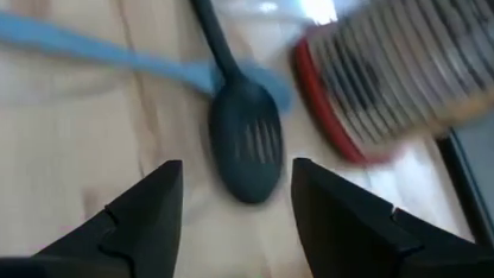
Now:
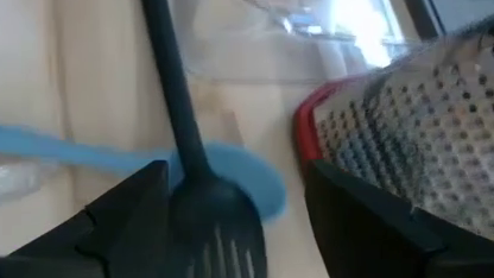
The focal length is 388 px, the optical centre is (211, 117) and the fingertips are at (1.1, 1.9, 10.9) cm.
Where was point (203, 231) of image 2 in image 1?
[245, 117]
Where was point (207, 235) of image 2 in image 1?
[247, 120]
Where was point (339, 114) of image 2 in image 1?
[324, 46]
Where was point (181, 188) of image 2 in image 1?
[223, 91]
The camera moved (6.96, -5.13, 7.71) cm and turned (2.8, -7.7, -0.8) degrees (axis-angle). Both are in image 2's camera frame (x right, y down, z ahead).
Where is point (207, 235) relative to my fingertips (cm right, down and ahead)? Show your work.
In image 1: (247, 120)
Lens distortion: small
With the camera's turn undone = (247, 120) rotated by (-2.8, 7.7, 0.8) degrees = (301, 140)
Parallax in y = 140 - 235 = -95 px
Pixels from centre = 140 - 117 = 23 px
Depth = (focal length × move down - pixels from centre × move ahead) / parallax = (388 × (-5.13) - 23 × 7.71) / (-95) = (-1990.44 - 177.33) / (-95) = -2167.77 / (-95) = 22.8 cm
Right of the camera = (x - centre x) × depth / focal length = (207 - 211) × 22.8 / 388 = -0.2 cm
Down from the camera = (y - centre y) × depth / focal length = (235 - 117) × 22.8 / 388 = 6.9 cm
From the fingertips = (right, down, depth) - fingertips = (-0.2, 6.9, 22.8) - (1.1, 1.9, 10.9) = (-1.3, 5.0, 11.9) cm
Is that point where the fingertips would close? no
